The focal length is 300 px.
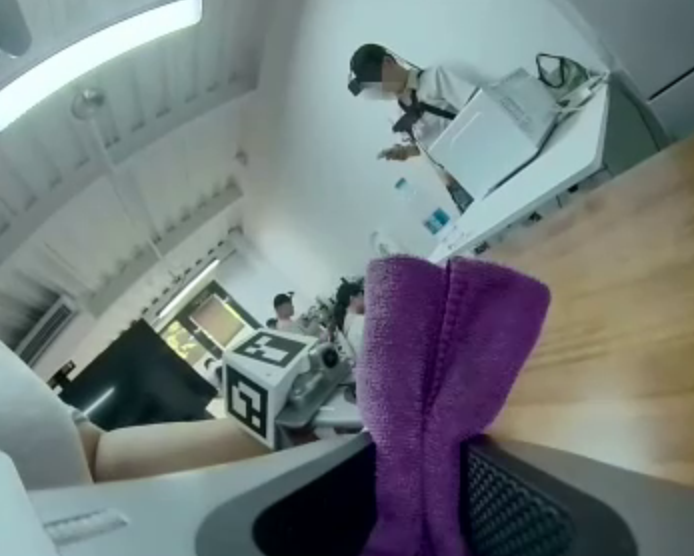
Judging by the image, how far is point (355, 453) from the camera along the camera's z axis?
0.086 meters

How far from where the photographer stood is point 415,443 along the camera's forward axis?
0.090m

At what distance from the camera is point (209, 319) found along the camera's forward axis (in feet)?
15.530

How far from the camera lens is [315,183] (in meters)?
3.044

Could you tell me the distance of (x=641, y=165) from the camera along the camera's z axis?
280 mm

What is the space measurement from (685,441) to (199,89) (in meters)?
3.273

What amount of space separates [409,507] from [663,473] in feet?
0.437

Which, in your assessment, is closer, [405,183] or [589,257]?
[589,257]

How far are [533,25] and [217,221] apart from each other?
443.5cm

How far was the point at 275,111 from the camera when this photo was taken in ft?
9.089

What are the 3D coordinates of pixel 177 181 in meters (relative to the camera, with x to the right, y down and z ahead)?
(-1.893, -1.051, 3.226)

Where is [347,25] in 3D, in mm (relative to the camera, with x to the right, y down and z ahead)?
(-87, -1680, 1734)

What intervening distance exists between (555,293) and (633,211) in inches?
5.43

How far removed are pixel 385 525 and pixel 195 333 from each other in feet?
17.175

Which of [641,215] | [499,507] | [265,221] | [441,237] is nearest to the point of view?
[499,507]

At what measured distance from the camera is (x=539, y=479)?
0.186 ft

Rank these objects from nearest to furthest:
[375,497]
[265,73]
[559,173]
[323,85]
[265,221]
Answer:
[375,497], [559,173], [323,85], [265,73], [265,221]

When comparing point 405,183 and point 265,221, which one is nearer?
point 405,183

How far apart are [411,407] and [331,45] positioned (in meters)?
2.497

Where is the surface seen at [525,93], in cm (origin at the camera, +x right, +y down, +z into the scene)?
(56.8, -64.9, 82.3)

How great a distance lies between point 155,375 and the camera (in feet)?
6.100

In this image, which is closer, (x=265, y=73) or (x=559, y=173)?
(x=559, y=173)

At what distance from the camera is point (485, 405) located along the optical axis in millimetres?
88
